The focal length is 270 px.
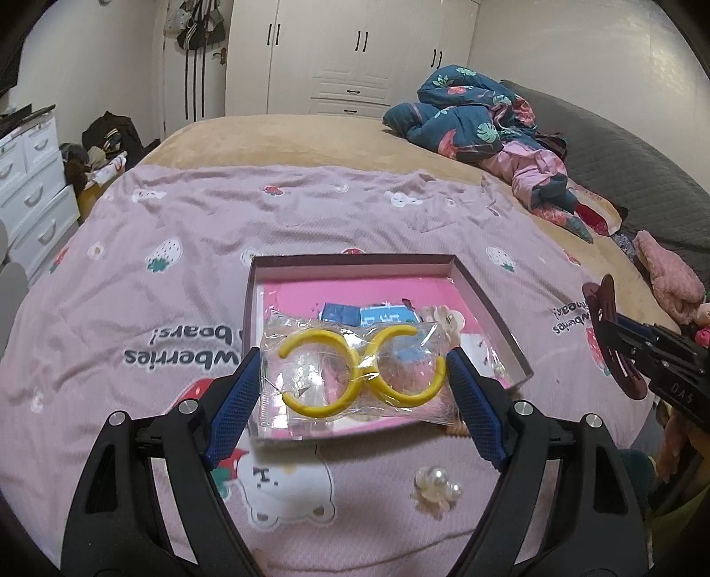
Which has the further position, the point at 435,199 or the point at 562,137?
the point at 562,137

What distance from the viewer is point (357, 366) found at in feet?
0.337

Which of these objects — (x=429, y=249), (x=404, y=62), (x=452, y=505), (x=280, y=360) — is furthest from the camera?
(x=404, y=62)

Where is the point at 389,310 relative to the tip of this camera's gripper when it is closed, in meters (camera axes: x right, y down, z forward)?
(0.046, 0.000, 0.215)

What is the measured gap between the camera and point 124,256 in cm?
31.2

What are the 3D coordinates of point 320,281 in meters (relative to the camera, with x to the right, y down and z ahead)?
(-0.046, -0.003, 0.368)

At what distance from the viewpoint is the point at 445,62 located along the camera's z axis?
202.4 centimetres

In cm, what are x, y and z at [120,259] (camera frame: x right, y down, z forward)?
(-36.2, -3.7, 30.7)

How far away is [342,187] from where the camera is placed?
0.569 meters

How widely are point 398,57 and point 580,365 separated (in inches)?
111.21

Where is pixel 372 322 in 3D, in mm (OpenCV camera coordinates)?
(22, 47, 326)

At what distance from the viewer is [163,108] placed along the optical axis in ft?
6.648

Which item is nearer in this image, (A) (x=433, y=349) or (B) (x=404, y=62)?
(A) (x=433, y=349)

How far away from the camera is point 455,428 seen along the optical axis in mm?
229

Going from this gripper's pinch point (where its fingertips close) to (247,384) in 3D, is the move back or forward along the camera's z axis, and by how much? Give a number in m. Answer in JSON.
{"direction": "back", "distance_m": 0.044}

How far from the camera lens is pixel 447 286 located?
407 mm

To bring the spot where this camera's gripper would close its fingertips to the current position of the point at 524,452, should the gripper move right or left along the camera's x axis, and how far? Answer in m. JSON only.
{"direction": "right", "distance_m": 0.043}

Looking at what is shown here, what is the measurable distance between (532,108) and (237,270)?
2.189 metres

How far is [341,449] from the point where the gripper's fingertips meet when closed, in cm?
13.9

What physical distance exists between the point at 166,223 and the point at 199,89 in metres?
2.915

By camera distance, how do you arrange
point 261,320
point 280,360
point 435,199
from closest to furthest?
point 280,360, point 261,320, point 435,199

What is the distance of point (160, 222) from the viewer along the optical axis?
15.38 inches

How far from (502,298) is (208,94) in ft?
10.677

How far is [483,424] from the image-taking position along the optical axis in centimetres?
6.9

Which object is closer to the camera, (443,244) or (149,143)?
(443,244)

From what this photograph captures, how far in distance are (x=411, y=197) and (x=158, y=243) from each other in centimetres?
52.6

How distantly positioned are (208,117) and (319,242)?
3032mm
